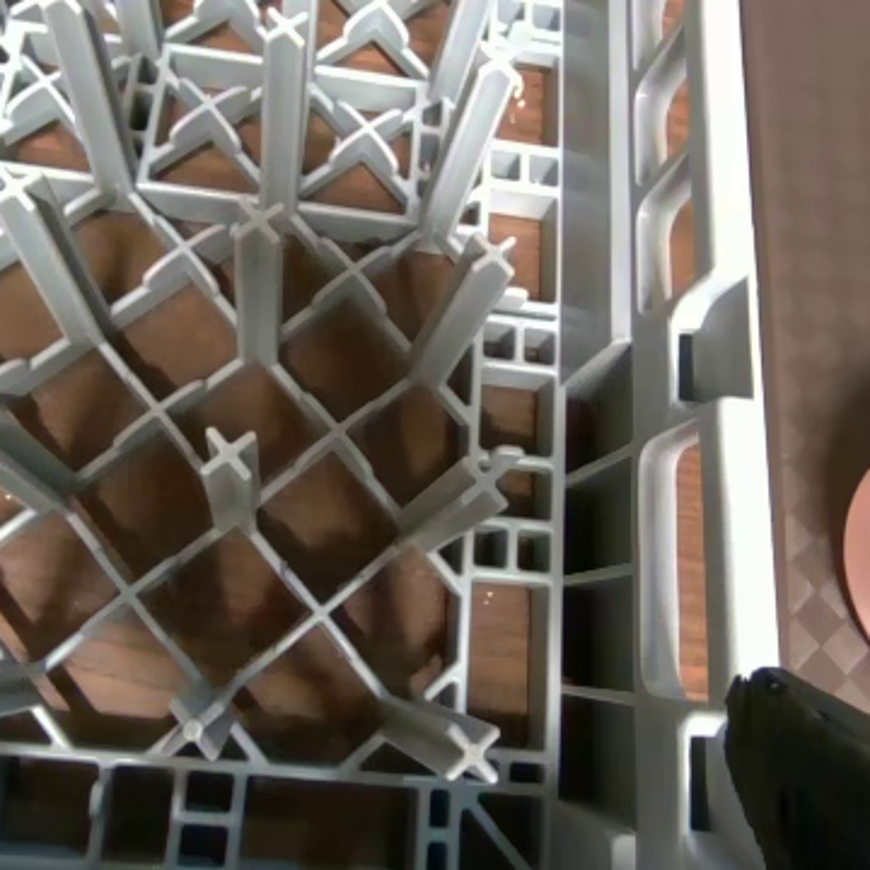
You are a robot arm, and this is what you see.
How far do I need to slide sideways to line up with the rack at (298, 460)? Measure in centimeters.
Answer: 1.5 centimeters left
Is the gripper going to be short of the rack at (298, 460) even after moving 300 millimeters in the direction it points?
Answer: no
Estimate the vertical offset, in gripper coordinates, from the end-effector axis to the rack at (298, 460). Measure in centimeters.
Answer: 3.8 centimeters down
